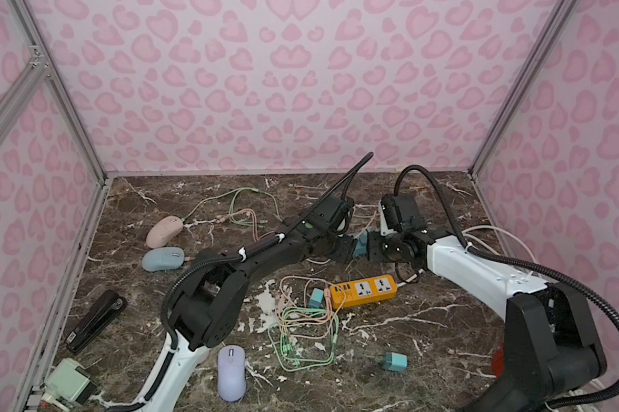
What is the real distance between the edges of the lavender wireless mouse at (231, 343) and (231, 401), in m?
0.114
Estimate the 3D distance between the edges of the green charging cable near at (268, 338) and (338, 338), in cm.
15.9
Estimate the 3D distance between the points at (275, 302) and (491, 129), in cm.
80.4
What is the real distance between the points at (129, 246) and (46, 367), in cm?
33.7
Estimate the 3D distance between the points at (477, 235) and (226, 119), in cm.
76.6
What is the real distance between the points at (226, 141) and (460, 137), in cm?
70.7
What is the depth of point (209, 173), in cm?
126.2
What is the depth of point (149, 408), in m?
0.630
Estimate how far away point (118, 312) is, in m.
0.942
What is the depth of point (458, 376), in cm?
84.6
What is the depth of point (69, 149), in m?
1.121
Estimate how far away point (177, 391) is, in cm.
64.2
